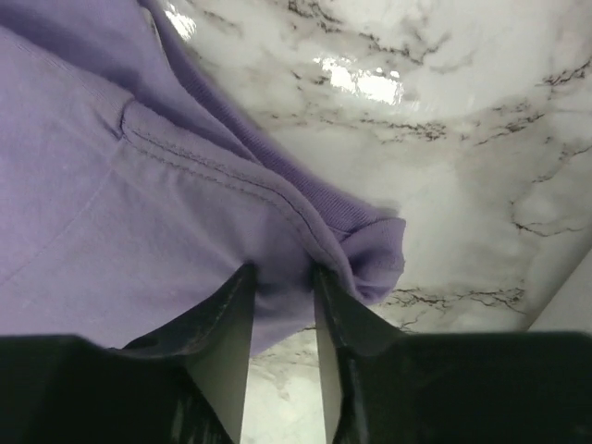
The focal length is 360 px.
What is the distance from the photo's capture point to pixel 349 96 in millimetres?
123

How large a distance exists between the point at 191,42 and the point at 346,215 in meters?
0.081

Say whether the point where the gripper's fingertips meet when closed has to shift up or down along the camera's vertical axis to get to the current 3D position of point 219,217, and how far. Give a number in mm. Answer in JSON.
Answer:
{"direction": "up", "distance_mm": 22}

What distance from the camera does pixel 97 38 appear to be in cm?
11.1

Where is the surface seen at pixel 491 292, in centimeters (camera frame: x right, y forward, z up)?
(9.1, 17.0, -3.2)

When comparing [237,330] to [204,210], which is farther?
[204,210]

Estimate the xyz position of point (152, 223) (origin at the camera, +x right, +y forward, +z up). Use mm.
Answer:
(-56, 140, 0)

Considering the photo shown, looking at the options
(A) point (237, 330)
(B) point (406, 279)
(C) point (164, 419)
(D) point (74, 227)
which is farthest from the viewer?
(B) point (406, 279)

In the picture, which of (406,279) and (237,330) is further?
(406,279)

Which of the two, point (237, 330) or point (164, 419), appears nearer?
point (164, 419)

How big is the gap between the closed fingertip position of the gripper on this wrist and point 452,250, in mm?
74

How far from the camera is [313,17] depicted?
0.111 meters

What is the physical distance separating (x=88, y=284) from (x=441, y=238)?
152mm

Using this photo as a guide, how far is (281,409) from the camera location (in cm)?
20.3

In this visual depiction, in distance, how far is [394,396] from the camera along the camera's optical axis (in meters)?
0.035

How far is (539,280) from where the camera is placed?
0.551 ft

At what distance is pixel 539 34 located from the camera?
11.7 cm

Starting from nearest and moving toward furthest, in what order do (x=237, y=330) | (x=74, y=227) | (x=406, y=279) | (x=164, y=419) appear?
(x=164, y=419) → (x=237, y=330) → (x=74, y=227) → (x=406, y=279)

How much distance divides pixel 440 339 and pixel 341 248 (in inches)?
4.26

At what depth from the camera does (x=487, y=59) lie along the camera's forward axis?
4.74 inches

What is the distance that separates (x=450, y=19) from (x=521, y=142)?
5.4 centimetres

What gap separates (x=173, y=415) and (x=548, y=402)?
0.052m

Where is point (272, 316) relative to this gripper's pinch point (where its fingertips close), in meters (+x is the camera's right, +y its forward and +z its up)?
(-0.005, 0.008, -0.021)

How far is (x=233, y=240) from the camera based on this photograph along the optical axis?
0.460ft

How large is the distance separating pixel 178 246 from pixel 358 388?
0.111m

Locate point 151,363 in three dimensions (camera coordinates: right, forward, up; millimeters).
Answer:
(-18, 44, -17)

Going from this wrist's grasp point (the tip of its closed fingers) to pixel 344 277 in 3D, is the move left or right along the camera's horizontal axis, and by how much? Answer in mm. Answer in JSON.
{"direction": "right", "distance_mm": 24}
